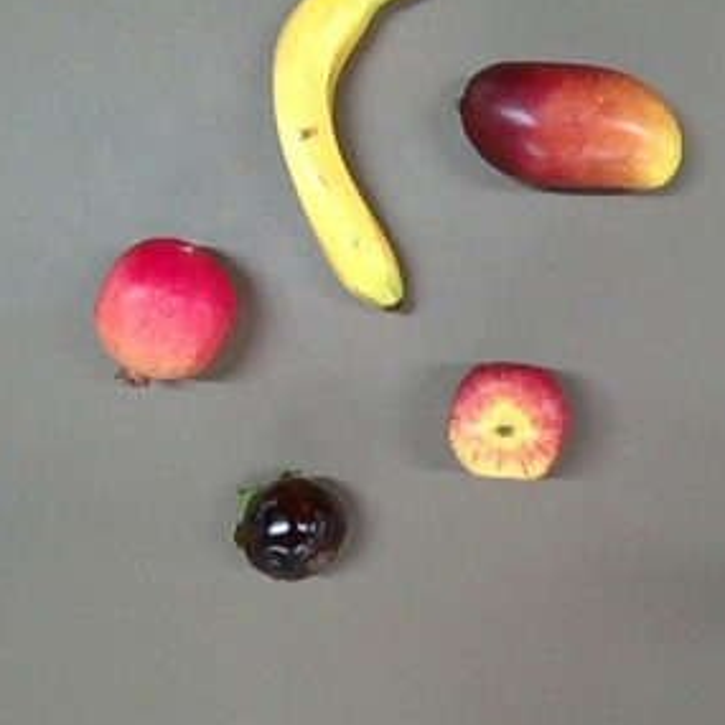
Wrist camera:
In the frame, the dark round fruit at (291, 532) relative to the apple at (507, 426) is on the left.
Left/right direction to push the apple to the banana: left.
Toward the banana, the apple must move in the image in this vertical direction: up.
Looking at the image, the banana is positioned relative to the dark round fruit at (291, 532) in this vertical direction: up.
